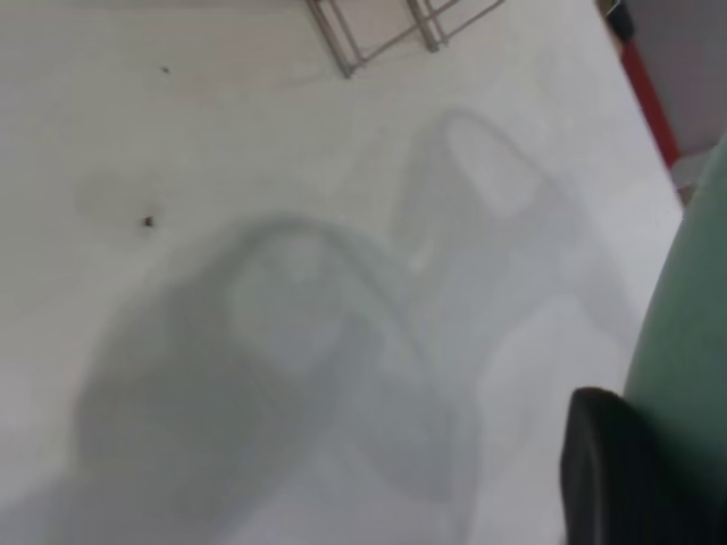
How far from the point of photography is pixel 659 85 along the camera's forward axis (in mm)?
2592

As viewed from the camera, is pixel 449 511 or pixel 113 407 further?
pixel 449 511

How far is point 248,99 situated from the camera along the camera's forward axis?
0.305m

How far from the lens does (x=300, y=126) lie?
12.79 inches

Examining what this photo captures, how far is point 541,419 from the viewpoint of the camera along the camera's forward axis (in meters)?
0.422

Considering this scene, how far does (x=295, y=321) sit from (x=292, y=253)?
0.030 metres

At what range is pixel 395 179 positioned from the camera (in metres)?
0.368

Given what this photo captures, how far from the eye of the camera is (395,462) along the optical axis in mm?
321

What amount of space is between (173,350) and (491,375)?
200mm

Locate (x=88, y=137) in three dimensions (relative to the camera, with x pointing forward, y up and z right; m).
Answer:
(0.247, 0.050, -0.100)

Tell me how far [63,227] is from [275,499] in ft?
0.414

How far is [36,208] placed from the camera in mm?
229

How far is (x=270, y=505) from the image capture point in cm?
26.6

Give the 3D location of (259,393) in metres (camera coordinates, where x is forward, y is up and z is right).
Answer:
(0.274, -0.044, -0.044)

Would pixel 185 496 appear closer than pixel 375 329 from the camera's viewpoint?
Yes

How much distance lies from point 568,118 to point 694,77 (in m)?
2.283

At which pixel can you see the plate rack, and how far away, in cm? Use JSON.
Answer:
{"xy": [429, 36], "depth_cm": 42.2}

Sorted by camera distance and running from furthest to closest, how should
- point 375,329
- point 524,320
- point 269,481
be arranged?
point 524,320 → point 375,329 → point 269,481
